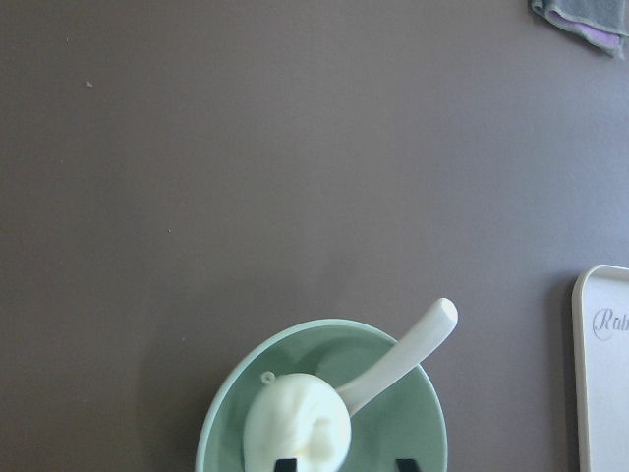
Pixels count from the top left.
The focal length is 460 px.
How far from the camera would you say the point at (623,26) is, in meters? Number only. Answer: 0.481
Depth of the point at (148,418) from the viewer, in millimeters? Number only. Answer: 250
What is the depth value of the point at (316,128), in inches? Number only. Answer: 12.7
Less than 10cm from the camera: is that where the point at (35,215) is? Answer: no
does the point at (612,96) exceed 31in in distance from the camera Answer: no
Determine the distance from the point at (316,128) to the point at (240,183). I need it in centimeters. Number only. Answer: 7.1
